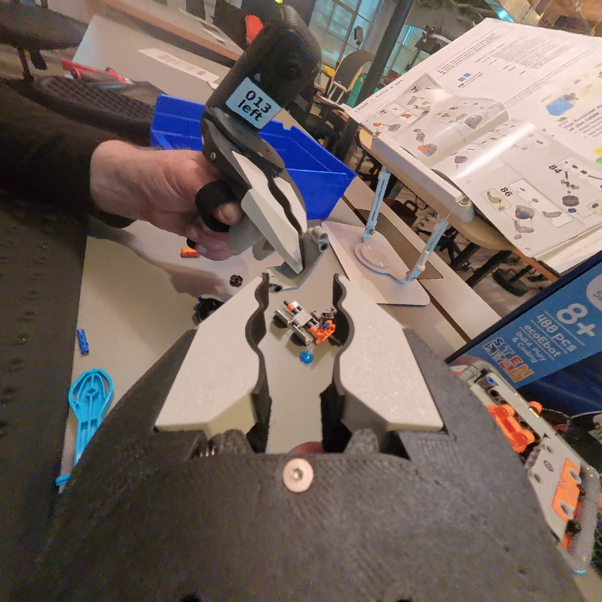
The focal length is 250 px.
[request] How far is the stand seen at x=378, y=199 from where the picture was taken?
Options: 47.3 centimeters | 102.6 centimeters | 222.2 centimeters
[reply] 47.3 centimeters
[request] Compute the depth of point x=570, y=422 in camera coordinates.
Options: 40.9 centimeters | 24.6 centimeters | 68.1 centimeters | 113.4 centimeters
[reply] 24.6 centimeters
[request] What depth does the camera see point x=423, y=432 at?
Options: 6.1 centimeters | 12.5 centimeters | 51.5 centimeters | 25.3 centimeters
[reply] 6.1 centimeters
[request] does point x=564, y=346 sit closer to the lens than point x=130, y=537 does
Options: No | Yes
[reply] No
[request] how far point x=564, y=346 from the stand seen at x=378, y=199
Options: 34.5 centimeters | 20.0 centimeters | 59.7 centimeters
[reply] 34.5 centimeters
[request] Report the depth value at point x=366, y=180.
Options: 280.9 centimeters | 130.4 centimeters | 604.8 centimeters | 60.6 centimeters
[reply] 280.9 centimeters
